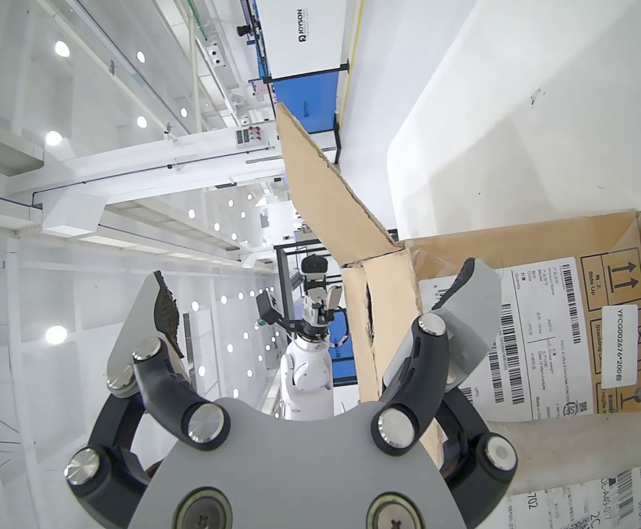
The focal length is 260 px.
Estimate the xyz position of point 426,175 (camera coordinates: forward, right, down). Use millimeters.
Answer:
(417, 170, -145)

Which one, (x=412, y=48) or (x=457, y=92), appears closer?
(x=457, y=92)

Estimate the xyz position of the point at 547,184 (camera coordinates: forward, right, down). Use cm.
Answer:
(20.9, 19.1, -6.7)

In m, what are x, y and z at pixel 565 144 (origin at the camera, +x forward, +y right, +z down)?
(0.184, 0.188, -0.091)

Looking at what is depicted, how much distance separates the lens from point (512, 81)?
21.5 centimetres

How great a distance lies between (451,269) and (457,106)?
8.83 inches

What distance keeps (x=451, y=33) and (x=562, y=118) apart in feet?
4.932

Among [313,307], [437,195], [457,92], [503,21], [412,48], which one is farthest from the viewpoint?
[412,48]

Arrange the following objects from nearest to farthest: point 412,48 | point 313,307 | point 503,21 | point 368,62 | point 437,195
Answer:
1. point 503,21
2. point 437,195
3. point 313,307
4. point 412,48
5. point 368,62

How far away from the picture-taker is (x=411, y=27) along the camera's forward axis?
1511mm

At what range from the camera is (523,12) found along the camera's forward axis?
182 mm

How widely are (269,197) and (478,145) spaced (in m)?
6.499

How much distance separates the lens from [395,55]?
182.8 cm

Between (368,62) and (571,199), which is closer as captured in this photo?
(571,199)

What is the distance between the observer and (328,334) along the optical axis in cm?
52.6

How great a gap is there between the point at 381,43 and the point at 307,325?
258.0 cm

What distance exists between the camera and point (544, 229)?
7.89 inches

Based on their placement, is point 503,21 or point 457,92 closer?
point 503,21

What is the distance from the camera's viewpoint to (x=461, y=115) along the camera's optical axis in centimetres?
29.7

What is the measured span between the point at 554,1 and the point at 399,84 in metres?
2.145

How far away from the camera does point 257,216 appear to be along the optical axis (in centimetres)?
655.0

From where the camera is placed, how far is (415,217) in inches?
19.52

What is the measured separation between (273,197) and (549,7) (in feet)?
21.600
